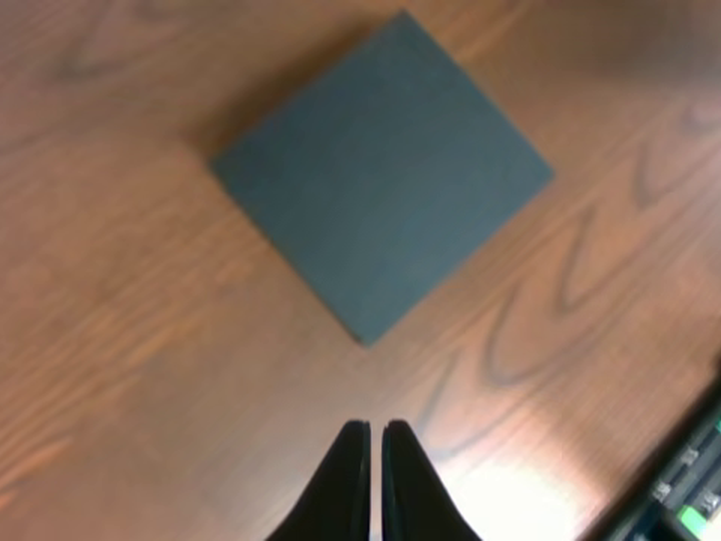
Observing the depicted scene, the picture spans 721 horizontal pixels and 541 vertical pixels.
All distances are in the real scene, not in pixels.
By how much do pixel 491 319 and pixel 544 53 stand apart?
0.271 m

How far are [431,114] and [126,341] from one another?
316 millimetres

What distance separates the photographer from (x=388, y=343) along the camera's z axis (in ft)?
1.434

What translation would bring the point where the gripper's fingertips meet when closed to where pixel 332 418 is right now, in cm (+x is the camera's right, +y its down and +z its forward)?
(-2.6, 9.5, 33.1)

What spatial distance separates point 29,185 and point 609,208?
1.745ft

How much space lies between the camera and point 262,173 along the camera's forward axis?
1.184ft

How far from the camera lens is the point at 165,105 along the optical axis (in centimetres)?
44.6

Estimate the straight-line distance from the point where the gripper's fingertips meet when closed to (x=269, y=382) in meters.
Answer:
0.346

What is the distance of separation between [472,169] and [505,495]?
28.8cm

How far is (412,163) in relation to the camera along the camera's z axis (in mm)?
369

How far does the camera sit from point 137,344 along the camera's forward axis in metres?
0.421

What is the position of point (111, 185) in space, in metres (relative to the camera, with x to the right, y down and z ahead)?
(-0.219, -0.075, 0.434)

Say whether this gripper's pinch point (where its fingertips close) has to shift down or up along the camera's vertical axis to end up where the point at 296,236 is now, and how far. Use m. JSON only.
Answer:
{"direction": "up", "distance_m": 0.058}

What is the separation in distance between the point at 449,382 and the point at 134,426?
0.898 feet

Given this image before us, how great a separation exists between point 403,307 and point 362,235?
0.061m

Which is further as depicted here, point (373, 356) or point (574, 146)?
point (574, 146)

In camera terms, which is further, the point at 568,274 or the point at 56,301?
the point at 568,274

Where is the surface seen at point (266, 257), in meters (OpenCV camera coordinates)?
(-0.083, -0.011, 0.437)

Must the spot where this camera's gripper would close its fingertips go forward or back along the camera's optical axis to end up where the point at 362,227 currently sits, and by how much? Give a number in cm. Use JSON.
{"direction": "forward", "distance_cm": 26.6}

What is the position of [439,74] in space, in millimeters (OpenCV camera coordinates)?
(62, -152, 377)

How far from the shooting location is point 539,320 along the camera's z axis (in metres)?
0.449

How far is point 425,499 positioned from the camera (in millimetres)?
62

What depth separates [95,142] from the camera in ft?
1.436

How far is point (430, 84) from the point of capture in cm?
37.6
